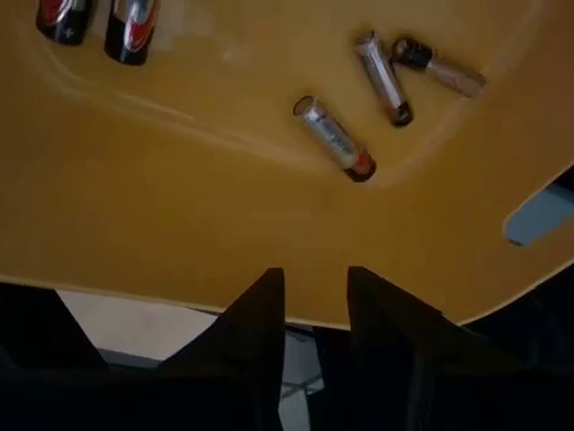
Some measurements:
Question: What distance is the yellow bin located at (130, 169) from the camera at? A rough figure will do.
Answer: The depth of the yellow bin located at (130, 169) is 0.15 metres.

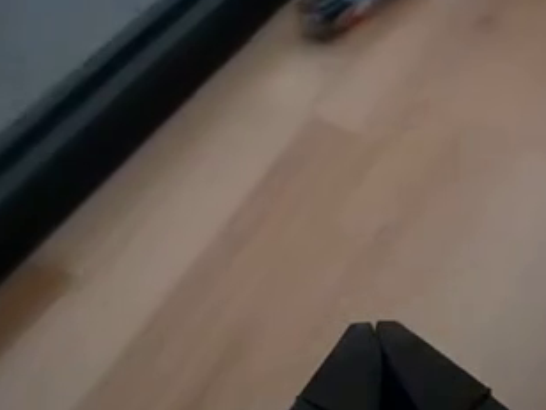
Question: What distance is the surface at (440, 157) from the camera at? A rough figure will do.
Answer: The depth of the surface at (440, 157) is 0.15 metres.

